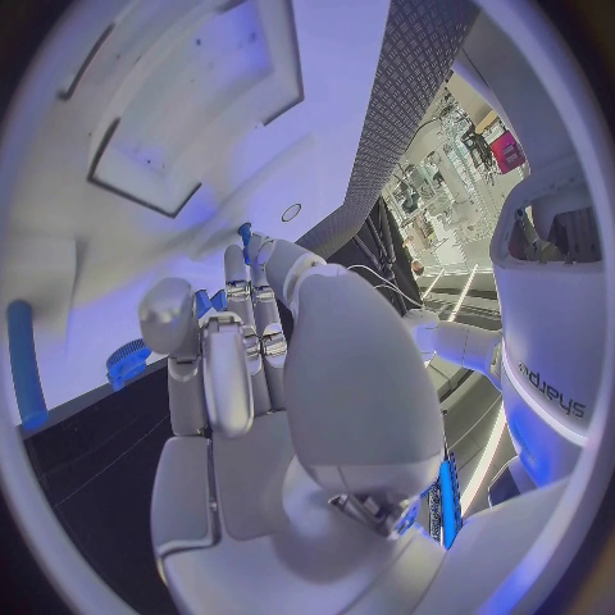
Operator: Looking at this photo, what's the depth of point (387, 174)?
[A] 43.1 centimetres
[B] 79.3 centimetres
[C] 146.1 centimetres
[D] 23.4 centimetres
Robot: [D] 23.4 centimetres
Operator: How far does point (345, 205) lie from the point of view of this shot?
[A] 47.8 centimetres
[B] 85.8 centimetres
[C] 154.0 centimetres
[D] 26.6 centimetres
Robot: [D] 26.6 centimetres
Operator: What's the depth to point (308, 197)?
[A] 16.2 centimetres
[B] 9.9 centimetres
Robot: [A] 16.2 centimetres
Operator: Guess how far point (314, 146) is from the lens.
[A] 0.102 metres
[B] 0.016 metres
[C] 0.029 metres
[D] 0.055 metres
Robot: [A] 0.102 metres
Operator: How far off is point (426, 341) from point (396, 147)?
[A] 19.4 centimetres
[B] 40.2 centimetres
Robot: [B] 40.2 centimetres
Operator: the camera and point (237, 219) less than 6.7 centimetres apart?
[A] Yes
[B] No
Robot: [B] No
